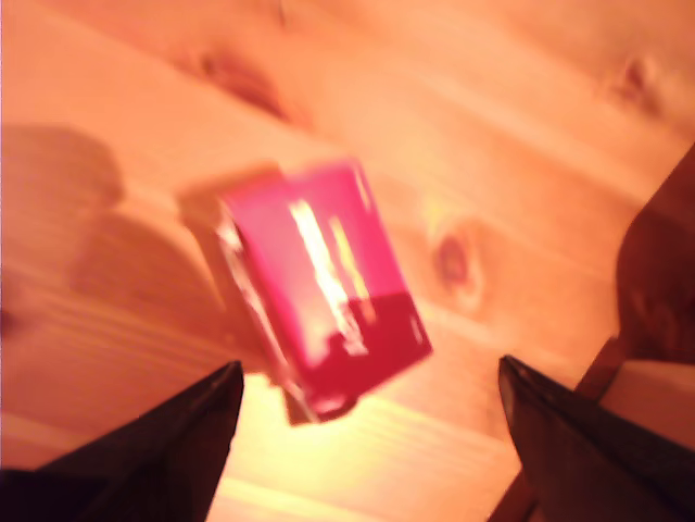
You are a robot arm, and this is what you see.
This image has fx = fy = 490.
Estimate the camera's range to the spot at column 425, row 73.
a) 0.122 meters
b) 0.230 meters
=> b) 0.230 meters
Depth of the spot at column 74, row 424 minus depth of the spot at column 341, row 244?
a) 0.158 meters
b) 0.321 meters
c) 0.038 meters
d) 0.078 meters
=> c) 0.038 meters
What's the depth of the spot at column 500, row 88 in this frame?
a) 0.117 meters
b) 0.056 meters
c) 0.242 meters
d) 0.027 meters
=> c) 0.242 meters
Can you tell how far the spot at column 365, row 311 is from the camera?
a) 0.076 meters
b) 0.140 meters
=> b) 0.140 meters
